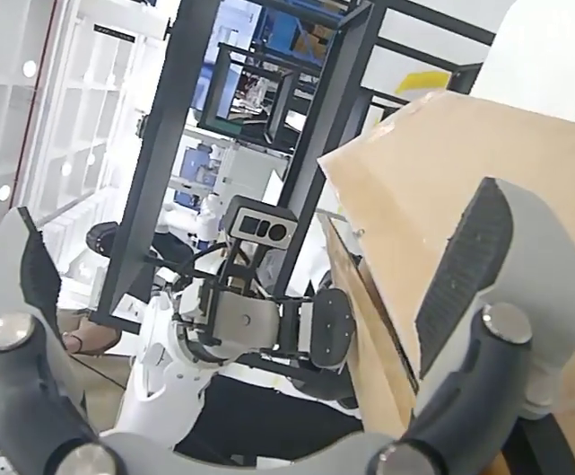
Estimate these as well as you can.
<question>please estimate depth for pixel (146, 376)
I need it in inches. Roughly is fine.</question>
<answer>19 inches</answer>
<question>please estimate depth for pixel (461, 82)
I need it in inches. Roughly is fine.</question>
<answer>41 inches</answer>
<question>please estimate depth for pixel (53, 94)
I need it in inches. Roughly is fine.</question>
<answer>182 inches</answer>
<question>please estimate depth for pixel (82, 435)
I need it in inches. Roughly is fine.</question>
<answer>3 inches</answer>
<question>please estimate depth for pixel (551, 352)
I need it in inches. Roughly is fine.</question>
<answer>3 inches</answer>
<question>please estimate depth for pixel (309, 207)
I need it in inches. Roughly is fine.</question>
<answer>33 inches</answer>
